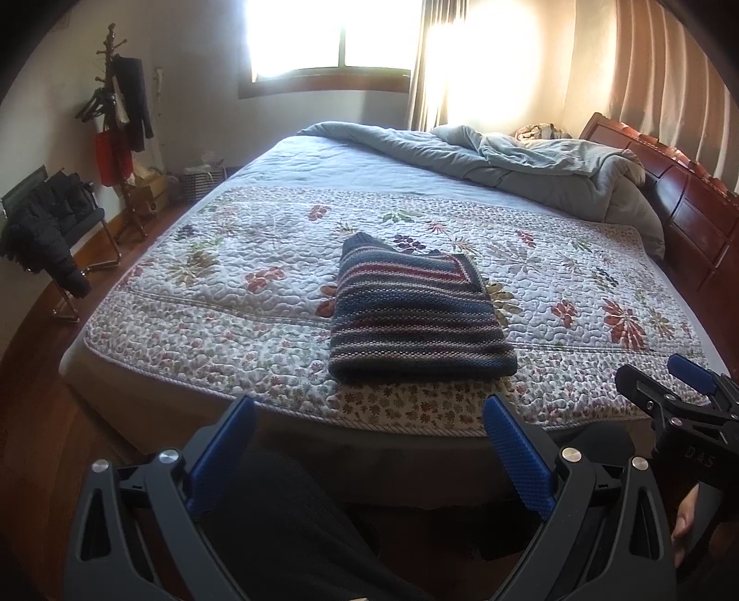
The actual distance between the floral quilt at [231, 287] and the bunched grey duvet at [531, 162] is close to 118.7 centimeters.
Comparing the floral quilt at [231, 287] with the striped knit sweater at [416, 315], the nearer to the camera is the striped knit sweater.
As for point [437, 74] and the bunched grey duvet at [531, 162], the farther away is point [437, 74].
